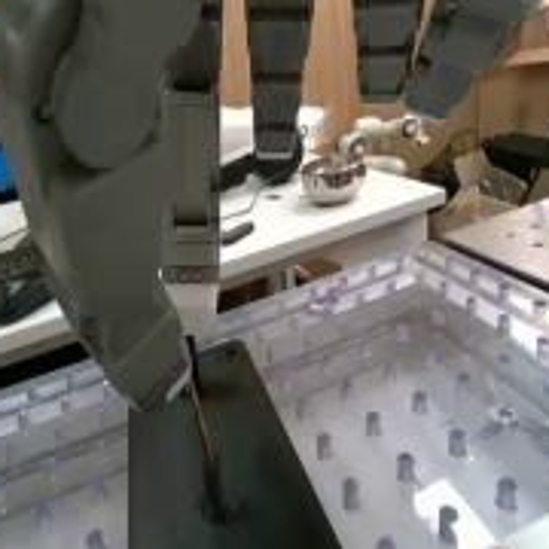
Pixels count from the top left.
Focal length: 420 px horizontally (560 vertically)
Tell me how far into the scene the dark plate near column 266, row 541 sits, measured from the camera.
141 mm

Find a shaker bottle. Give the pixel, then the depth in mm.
no shaker bottle in this image

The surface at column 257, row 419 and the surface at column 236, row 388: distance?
25 mm

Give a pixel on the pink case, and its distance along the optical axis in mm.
not visible

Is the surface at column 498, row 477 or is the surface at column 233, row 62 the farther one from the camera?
the surface at column 233, row 62

